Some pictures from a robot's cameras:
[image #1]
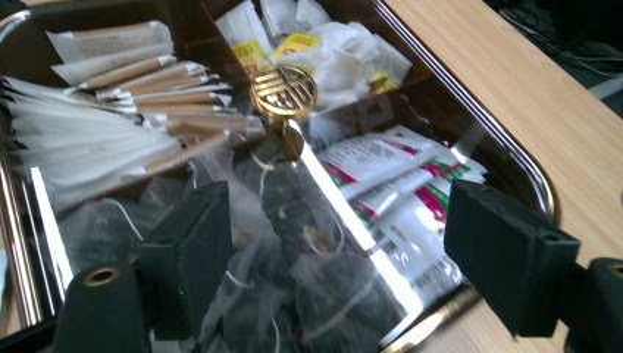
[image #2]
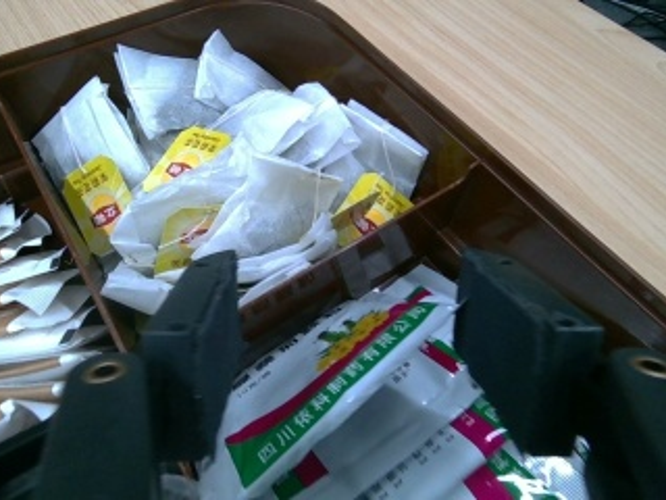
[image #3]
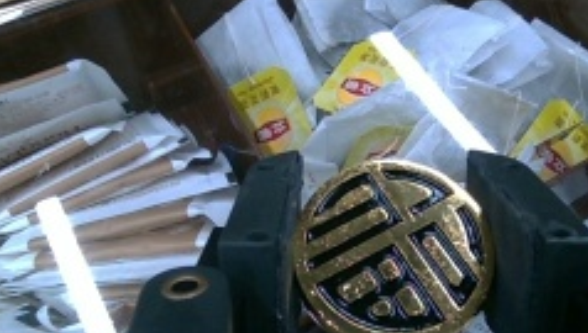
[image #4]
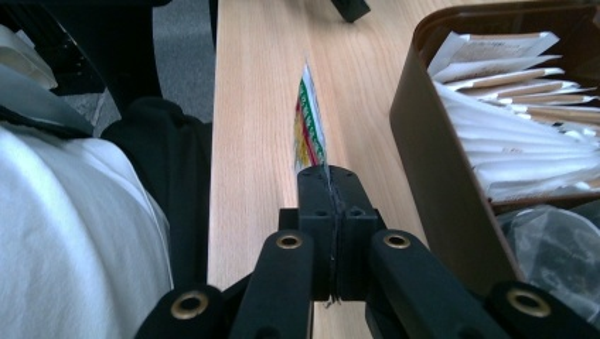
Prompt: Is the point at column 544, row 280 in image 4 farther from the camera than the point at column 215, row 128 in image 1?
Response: no

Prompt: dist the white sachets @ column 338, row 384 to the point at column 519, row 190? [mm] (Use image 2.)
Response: 83

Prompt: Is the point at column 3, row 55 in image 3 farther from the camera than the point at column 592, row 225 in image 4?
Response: yes

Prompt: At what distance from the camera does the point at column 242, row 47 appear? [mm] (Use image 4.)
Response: 269

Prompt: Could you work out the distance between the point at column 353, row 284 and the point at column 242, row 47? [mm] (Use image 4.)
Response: 242

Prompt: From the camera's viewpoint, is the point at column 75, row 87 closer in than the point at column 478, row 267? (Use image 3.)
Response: no

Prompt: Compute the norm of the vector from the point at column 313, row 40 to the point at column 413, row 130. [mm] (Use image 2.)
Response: 61

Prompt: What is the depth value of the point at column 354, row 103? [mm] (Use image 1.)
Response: 203

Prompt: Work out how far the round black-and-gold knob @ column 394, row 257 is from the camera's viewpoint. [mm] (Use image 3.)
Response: 86

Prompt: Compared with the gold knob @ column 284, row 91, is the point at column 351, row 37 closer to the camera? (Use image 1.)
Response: no

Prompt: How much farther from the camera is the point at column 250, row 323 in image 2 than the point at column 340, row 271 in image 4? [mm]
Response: 52

